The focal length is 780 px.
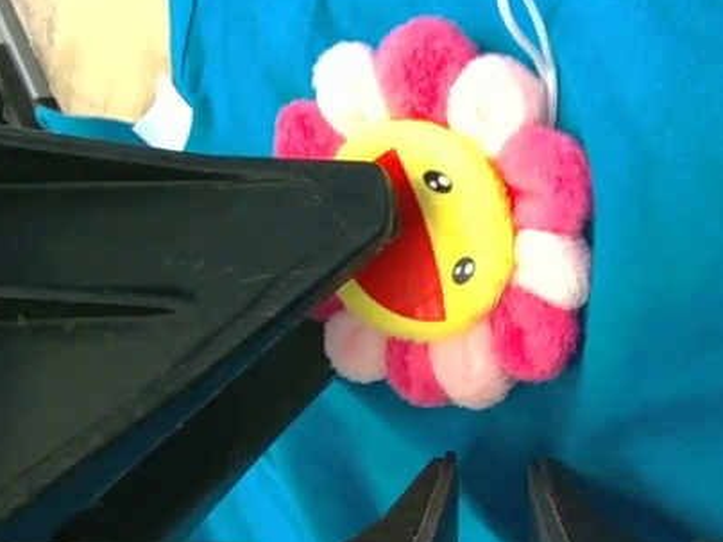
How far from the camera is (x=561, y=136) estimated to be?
123mm

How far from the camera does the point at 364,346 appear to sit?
0.514 ft

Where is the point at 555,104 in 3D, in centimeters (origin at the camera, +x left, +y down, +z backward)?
(-3.2, -2.8, -12.7)

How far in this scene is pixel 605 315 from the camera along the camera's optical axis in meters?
0.124

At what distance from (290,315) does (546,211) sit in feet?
0.144

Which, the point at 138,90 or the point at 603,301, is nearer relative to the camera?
the point at 603,301

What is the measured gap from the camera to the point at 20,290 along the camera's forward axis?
0.118 meters

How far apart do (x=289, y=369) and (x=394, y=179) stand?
1.89 inches

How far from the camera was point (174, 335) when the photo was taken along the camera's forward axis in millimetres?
119

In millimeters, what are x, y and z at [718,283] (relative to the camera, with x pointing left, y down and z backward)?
(-51, 2, -104)

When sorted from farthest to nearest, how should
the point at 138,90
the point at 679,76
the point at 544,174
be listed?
the point at 138,90
the point at 544,174
the point at 679,76

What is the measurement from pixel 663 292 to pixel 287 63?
0.126 metres

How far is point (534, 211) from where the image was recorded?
0.415ft

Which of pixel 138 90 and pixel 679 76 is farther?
pixel 138 90

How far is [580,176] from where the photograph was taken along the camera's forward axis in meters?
0.122

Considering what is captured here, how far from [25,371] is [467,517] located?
104mm

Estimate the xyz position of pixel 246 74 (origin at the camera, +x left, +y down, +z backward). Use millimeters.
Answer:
(31, -55, -227)

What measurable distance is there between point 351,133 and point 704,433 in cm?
8.3

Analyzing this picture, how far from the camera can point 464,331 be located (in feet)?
0.458

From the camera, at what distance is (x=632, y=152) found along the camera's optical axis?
11.3 cm

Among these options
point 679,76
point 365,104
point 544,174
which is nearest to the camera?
point 679,76

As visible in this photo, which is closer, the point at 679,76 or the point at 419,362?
the point at 679,76

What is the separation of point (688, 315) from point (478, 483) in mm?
80
